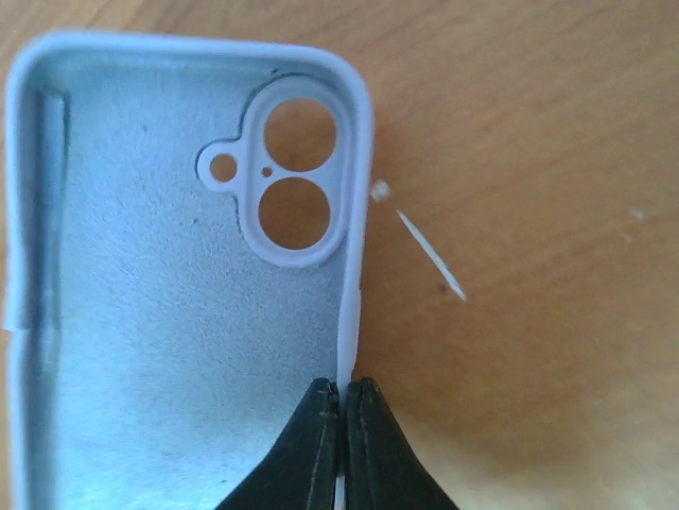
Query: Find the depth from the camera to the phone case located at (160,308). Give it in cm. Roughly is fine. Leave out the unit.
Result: 11
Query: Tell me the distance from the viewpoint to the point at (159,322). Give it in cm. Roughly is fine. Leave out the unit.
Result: 11
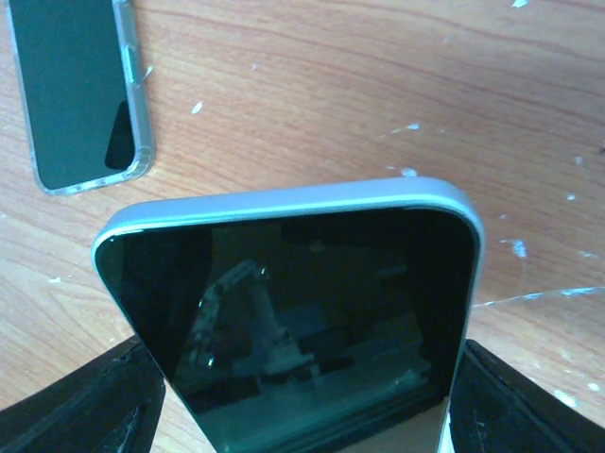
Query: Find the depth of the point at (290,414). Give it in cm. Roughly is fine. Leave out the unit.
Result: 10
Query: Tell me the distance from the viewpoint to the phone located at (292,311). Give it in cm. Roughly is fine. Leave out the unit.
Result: 8
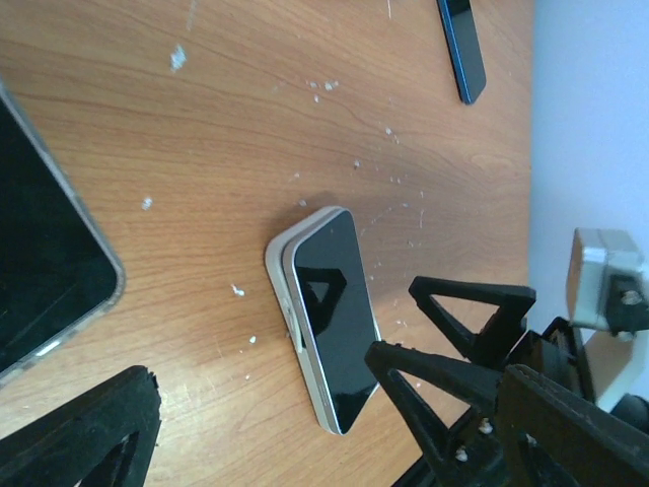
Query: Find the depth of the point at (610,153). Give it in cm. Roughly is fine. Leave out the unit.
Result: 66
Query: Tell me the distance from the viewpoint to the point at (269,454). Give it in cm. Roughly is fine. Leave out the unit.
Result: 24
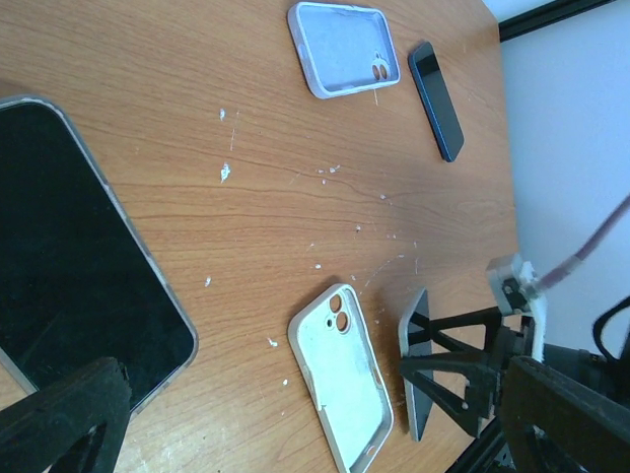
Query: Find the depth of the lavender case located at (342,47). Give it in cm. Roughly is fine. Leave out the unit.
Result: 36
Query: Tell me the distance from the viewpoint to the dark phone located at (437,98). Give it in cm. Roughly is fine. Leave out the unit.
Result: 51
